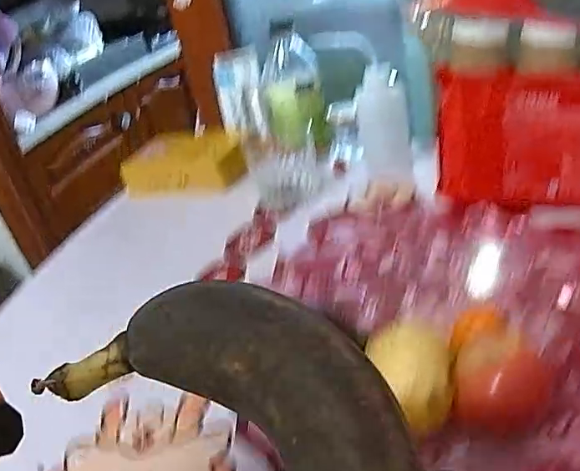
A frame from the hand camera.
Please tell me the depth of the spot at pixel (63, 262) as seen from the camera. Measure in centimetres.
64.8 cm.
How far is the blackened banana at (328, 470) from where the picture was taken in centimetres?
9.4 cm.
Under 20 cm from the camera, the spot at pixel (204, 426)?
No.
Is the spot at pixel (412, 204) more distant from the camera than 100 cm?
No.
am i right that the spot at pixel (282, 35) is further from camera than the spot at pixel (28, 458)
Yes.
Farther one, the spot at pixel (43, 164) or the spot at pixel (90, 268)?
The spot at pixel (43, 164).
